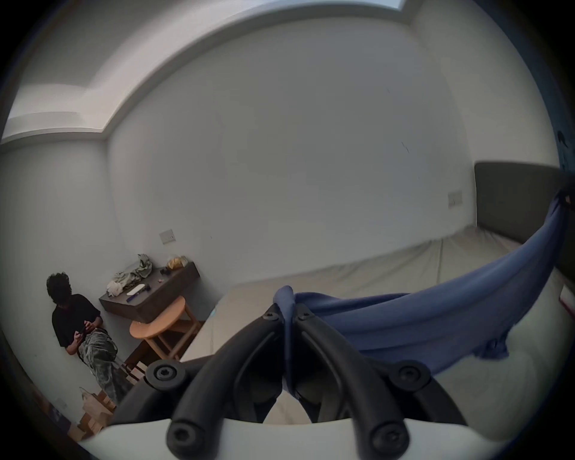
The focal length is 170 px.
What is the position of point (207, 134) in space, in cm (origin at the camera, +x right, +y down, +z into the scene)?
(-52.4, -62.8, 91.3)

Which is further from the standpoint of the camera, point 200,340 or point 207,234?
point 207,234

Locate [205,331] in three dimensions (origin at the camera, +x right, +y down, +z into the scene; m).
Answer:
(-0.431, 0.532, 0.725)

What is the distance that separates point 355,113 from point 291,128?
388 mm

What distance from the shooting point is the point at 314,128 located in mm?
836

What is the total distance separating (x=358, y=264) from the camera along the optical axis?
0.973 m

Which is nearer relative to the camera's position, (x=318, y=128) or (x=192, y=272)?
(x=318, y=128)

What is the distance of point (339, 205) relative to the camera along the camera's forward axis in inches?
36.94

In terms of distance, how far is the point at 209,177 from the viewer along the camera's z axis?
99.0 cm

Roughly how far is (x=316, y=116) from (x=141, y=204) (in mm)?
1539

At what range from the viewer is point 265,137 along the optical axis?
0.885 metres

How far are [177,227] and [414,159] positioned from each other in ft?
5.595

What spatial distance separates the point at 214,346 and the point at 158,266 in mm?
1123

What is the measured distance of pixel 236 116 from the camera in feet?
2.829

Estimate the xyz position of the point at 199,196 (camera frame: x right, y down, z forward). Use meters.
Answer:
(-0.595, -0.234, 1.033)

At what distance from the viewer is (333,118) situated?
803mm

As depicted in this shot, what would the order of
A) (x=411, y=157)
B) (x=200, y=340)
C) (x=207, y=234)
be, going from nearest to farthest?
(x=200, y=340) → (x=411, y=157) → (x=207, y=234)

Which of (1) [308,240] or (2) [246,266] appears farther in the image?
(2) [246,266]

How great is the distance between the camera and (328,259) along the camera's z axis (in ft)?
3.414

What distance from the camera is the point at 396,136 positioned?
0.773 m

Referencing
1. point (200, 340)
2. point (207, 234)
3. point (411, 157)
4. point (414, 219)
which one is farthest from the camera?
point (207, 234)

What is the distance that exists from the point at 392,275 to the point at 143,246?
78.44 inches

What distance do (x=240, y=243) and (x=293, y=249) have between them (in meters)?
0.349
